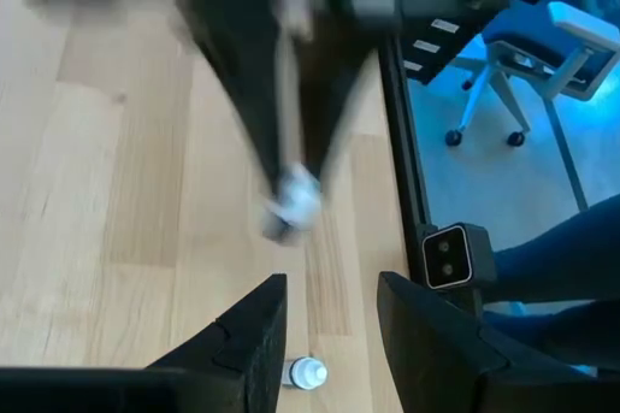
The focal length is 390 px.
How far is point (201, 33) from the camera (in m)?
0.129
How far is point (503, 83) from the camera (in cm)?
172.3
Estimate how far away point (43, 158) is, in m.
0.255
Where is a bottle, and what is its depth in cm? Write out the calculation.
Location: (303, 371)
Edge pixels: (304, 357), (304, 389)
Size in the image = 389 − 357 = 32 px
Physical size ≈ 1.8 cm
Distance = focal length × physical size ÷ size in the image = 390 × 1.8 ÷ 32 = 21.9 cm
